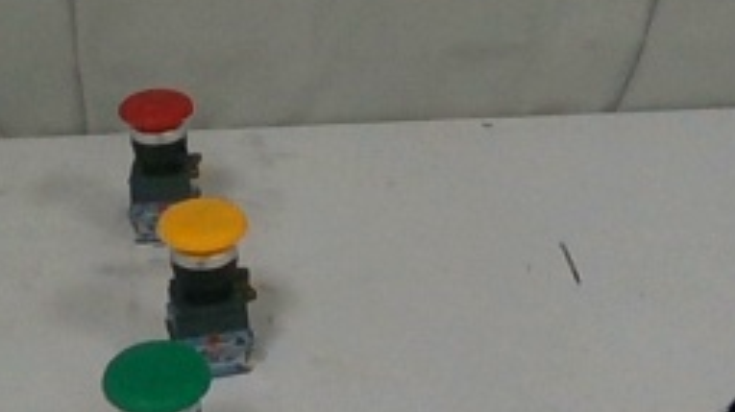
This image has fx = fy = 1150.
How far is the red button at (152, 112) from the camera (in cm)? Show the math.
True size ≈ 3.6 cm
Edge pixels: (119, 112), (191, 112)
Apparent size = 191 - 119 = 72 px
Depth = focal length * true size / apparent size = 1150 * 3.6 / 72 = 57.5 cm
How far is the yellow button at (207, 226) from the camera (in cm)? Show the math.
True size ≈ 3.6 cm
Edge pixels: (159, 226), (246, 226)
Apparent size = 246 - 159 = 87 px
Depth = focal length * true size / apparent size = 1150 * 3.6 / 87 = 47.6 cm
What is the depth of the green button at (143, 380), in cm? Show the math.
True size ≈ 3.6 cm
Edge pixels: (105, 380), (208, 380)
Apparent size = 208 - 105 = 103 px
Depth = focal length * true size / apparent size = 1150 * 3.6 / 103 = 40.2 cm
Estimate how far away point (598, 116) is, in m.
0.713
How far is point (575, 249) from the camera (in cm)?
59.2
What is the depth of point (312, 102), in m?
0.702
